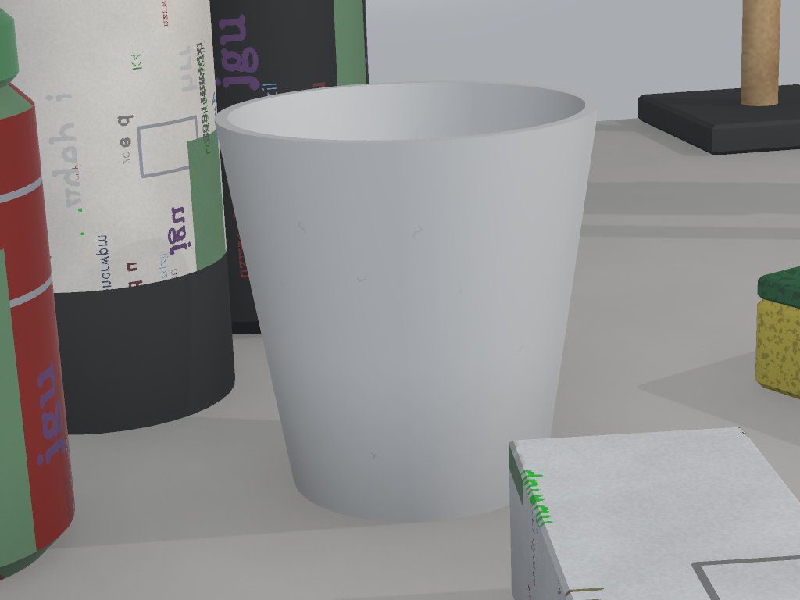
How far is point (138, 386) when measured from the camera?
16.90 inches

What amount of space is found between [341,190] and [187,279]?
11.0 cm

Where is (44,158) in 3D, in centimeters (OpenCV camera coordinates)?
(-9.2, -3.7, 40.9)

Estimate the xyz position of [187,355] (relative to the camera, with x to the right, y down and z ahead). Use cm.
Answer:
(-5.8, 1.5, 43.7)

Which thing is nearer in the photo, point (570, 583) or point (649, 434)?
point (570, 583)

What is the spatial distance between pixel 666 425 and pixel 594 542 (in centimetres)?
15.5

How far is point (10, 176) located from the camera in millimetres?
324

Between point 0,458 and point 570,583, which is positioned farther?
point 0,458

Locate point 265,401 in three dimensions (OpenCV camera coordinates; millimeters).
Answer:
(-38, 29, 450)

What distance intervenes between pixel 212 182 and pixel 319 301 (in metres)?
0.103

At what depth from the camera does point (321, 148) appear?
33.2 cm

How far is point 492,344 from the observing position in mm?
351

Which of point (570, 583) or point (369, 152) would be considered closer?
point (570, 583)

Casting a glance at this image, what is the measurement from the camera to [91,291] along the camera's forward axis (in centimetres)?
41.9

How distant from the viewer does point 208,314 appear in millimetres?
442

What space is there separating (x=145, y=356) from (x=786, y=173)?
39.4 centimetres

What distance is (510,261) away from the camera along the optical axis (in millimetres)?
345

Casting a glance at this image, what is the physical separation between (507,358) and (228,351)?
0.126 m

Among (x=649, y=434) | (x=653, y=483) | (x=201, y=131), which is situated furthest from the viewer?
(x=201, y=131)

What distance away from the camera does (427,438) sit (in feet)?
1.169

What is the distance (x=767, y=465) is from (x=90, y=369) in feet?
0.647

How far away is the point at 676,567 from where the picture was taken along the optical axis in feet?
0.851

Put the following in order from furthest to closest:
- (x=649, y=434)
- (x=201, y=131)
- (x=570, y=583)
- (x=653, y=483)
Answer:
(x=201, y=131) → (x=649, y=434) → (x=653, y=483) → (x=570, y=583)
